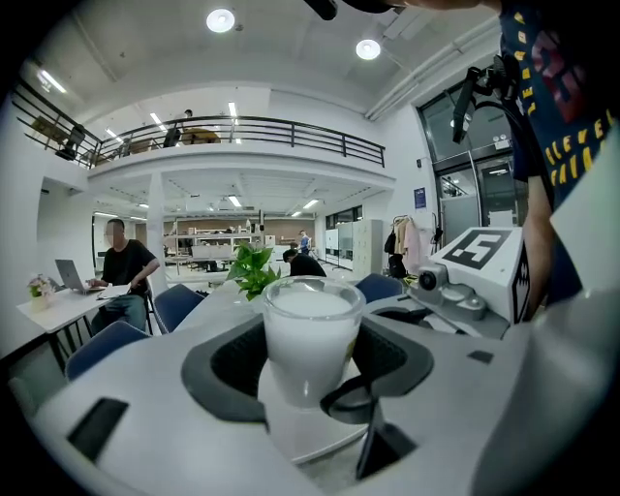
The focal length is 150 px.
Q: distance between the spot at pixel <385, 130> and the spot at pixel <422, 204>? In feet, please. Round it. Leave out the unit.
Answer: 9
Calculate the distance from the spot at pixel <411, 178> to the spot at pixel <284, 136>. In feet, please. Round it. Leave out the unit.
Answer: 10
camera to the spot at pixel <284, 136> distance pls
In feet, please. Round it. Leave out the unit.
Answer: 9
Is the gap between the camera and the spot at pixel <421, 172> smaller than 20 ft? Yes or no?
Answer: Yes
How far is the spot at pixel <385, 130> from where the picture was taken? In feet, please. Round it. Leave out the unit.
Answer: 11
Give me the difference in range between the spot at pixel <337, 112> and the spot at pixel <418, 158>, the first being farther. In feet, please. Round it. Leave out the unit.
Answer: 2
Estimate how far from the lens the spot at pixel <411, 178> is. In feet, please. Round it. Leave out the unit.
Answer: 10
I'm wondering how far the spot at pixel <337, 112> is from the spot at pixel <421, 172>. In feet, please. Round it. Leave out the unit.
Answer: 9
